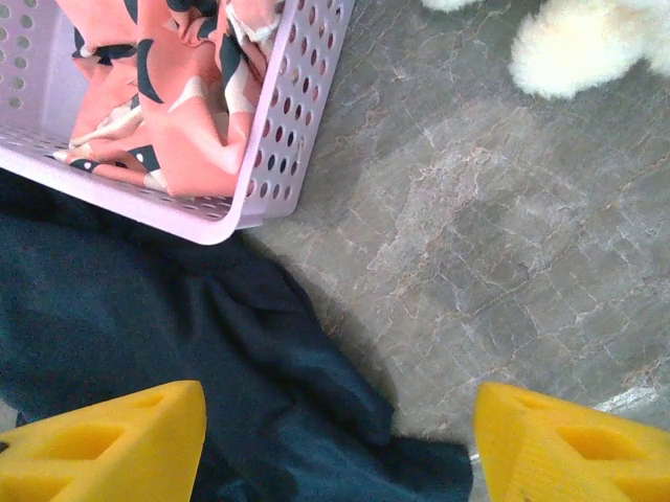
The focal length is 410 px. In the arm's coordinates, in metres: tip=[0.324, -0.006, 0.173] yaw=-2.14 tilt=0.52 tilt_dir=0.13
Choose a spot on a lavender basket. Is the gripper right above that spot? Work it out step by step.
Lavender basket: pixel (284, 137)
Going straight down, the gripper lands at: (432, 291)
Error right in the image ~ -0.068 m
Error up in the image ~ 0.084 m
Image right, in the arm's axes = (cos(yaw), sin(yaw)) = (cos(-2.14), sin(-2.14)) = (-0.539, -0.842)
Image up, in the arm's axes = (-sin(yaw), cos(yaw)) = (0.842, -0.539)
Move = error right * image right + error up * image up = -0.068 * (-0.539, -0.842) + 0.084 * (0.842, -0.539) = (0.107, 0.012) m
New position = tip + move = (0.324, -0.006) + (0.107, 0.012) = (0.431, 0.006) m
Length of the move = sqrt(0.107**2 + 0.012**2) = 0.108 m
Lined up (within 0.02 m)? 0.108 >= 0.02, so no
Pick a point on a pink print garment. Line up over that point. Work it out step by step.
Pink print garment: pixel (158, 105)
Going straight down, the gripper lands at: (432, 291)
Error right in the image ~ -0.114 m
Error up in the image ~ 0.095 m
Image right, in the arm's axes = (cos(yaw), sin(yaw)) = (cos(-2.14), sin(-2.14)) = (-0.539, -0.842)
Image up, in the arm's axes = (-sin(yaw), cos(yaw)) = (0.842, -0.539)
Move = error right * image right + error up * image up = -0.114 * (-0.539, -0.842) + 0.095 * (0.842, -0.539) = (0.141, 0.045) m
New position = tip + move = (0.324, -0.006) + (0.141, 0.045) = (0.465, 0.039) m
Length of the move = sqrt(0.141**2 + 0.045**2) = 0.148 m
Lined up before moving (within 0.02 m)? 0.148 >= 0.02, so no
